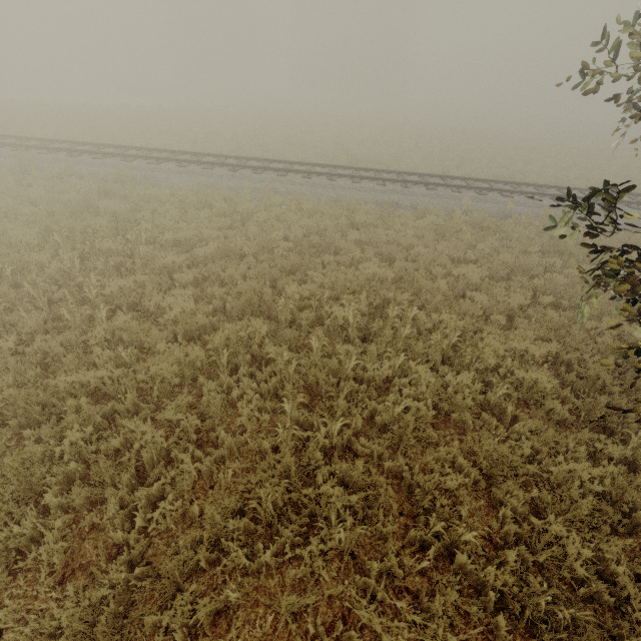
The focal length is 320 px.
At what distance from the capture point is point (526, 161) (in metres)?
21.4

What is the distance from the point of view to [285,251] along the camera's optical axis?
30.9ft

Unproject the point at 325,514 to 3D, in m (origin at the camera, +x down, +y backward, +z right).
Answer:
(2.24, -3.71, 0.05)

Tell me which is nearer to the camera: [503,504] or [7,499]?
[7,499]

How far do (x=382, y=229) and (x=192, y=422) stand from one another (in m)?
8.57

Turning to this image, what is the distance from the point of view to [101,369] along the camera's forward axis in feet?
15.9

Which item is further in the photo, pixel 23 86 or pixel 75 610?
pixel 23 86

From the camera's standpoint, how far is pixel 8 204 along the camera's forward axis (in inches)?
400

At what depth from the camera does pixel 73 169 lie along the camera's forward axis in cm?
1312

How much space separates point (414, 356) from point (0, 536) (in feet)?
20.0

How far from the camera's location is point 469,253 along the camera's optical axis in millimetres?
9781

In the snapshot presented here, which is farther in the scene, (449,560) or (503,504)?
(503,504)

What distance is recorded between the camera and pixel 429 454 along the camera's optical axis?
4.76 m

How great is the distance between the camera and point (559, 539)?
3.94m

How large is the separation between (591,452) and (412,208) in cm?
1010

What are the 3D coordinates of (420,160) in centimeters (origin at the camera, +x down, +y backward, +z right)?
(-1000, -2006, 624)

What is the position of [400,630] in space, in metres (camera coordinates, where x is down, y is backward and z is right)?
(3.16, -3.27, 0.81)

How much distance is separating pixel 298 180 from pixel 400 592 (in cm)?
1357

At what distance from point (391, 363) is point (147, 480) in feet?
12.9

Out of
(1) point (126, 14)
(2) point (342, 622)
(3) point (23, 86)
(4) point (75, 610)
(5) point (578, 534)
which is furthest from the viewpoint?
(1) point (126, 14)

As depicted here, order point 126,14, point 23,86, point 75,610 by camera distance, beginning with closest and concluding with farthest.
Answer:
point 75,610 < point 23,86 < point 126,14
